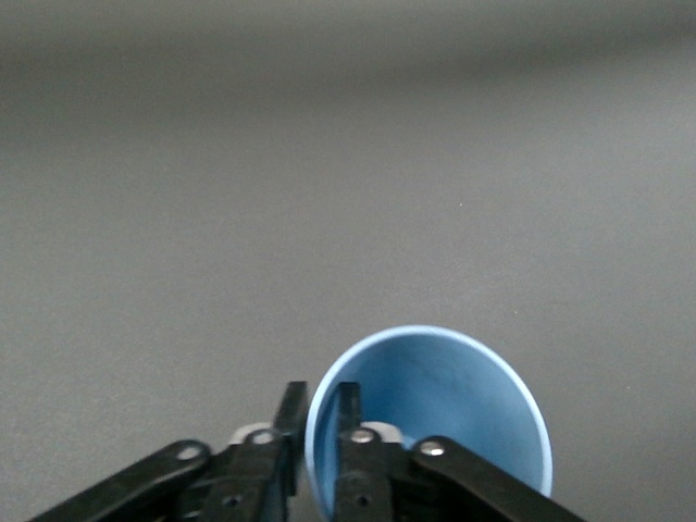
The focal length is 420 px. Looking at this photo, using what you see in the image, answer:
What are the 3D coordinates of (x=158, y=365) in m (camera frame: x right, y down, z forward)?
(-0.107, 0.056, 0.233)

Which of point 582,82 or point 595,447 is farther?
point 582,82

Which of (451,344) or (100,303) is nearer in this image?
(451,344)

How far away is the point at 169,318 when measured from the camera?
0.25 metres

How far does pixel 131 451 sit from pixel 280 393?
0.08 m

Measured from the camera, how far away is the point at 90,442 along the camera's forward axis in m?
0.21

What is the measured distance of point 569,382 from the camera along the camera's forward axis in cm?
26.7

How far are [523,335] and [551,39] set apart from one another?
0.33 meters

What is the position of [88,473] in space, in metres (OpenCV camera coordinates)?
(-0.130, 0.103, 0.206)

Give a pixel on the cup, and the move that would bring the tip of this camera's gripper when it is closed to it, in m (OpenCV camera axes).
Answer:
(446, 390), offset (0.052, -0.008, 0.019)

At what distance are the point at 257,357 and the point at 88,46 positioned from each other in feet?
0.93

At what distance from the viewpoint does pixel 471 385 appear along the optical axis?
174 millimetres

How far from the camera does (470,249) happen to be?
300 millimetres

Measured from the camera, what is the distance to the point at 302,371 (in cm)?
24.5

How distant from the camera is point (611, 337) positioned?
286 millimetres

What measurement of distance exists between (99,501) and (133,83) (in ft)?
1.04

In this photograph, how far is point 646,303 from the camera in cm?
30.3

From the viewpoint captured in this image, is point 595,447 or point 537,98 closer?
point 595,447
